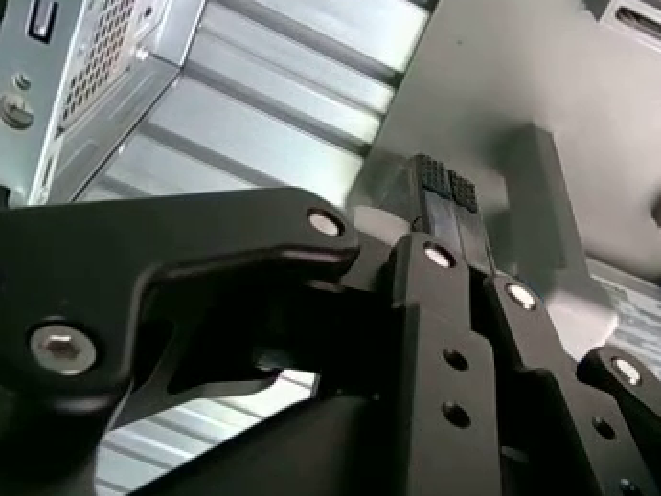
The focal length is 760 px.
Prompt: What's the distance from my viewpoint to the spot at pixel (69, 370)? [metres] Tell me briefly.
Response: About 0.072 metres.

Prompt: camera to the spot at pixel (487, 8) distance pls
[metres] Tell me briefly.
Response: The depth is 0.329 metres.

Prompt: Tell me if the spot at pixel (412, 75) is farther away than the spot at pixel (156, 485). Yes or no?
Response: Yes.

